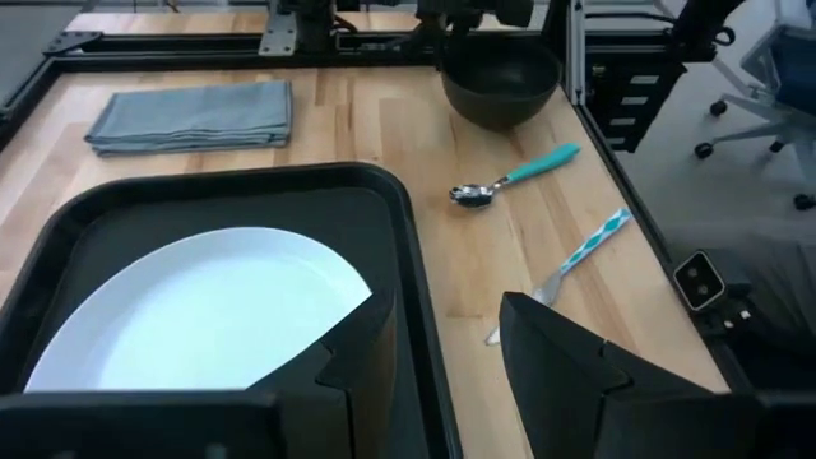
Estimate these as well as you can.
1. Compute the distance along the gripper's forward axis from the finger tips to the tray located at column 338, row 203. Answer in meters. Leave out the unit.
0.338
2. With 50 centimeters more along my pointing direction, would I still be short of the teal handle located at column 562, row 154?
No.
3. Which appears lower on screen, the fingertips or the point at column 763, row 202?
The fingertips.
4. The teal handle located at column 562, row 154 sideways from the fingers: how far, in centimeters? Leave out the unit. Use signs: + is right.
+17.2
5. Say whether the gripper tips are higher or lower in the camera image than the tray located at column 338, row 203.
Lower.
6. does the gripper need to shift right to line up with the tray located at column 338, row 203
No.
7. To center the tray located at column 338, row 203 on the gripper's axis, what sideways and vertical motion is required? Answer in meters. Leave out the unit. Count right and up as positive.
[-0.091, -0.067]
